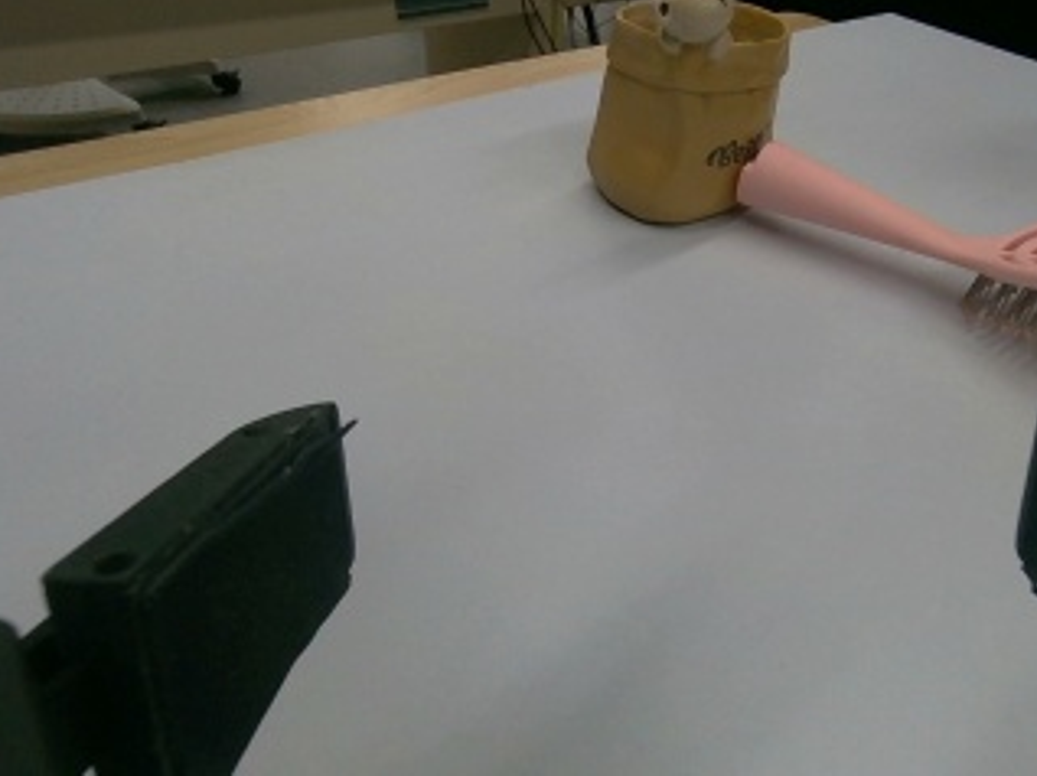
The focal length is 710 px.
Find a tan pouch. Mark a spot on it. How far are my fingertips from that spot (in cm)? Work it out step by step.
Where the fingertips would meet: pixel (671, 432), depth ≈ 11.4 cm
Tan pouch: pixel (683, 115), depth ≈ 28.7 cm
Ahead = object depth − fingertip depth = 28.7 − 11.4 = 17.3 cm
Right of the fingertips ≈ 2.0 cm
Down from the fingertips ≈ -11.7 cm
Distance = √(ahead² + right² + down²) = √(17.3² + 2.0² + (-11.7)²) = 21.0 cm
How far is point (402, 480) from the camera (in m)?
0.201
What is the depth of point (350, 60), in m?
2.156
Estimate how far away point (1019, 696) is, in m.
0.167
